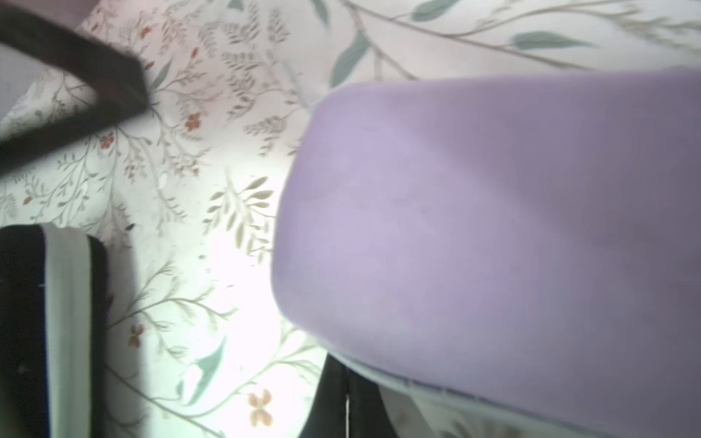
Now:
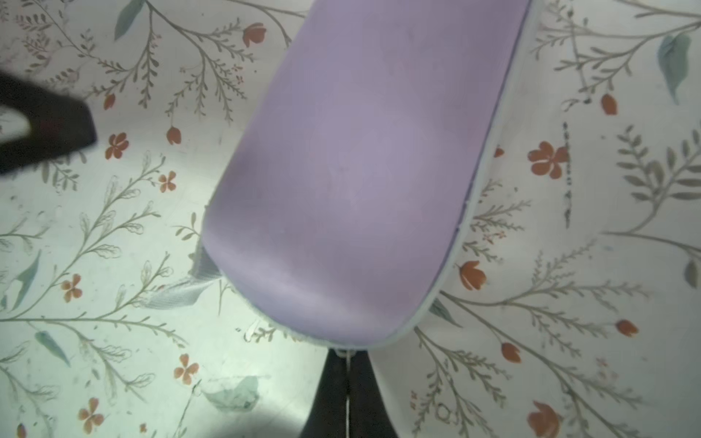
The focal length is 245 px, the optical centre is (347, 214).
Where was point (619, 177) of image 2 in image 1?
out of view
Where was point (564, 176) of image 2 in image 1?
out of view
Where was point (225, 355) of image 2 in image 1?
out of view
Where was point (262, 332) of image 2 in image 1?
out of view
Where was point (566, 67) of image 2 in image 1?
out of view
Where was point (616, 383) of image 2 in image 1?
out of view
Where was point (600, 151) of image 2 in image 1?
out of view
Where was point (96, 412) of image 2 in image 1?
out of view
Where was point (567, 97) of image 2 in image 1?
out of view
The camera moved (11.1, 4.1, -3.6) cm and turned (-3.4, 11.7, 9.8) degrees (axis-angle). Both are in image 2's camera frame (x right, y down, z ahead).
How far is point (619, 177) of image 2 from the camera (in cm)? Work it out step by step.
Same point in image 1: out of view, so can't triangulate
Depth by eye ≈ 10.7 cm
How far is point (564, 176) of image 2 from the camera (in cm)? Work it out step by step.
Same point in image 1: out of view, so can't triangulate
Depth by eye ≈ 11.0 cm
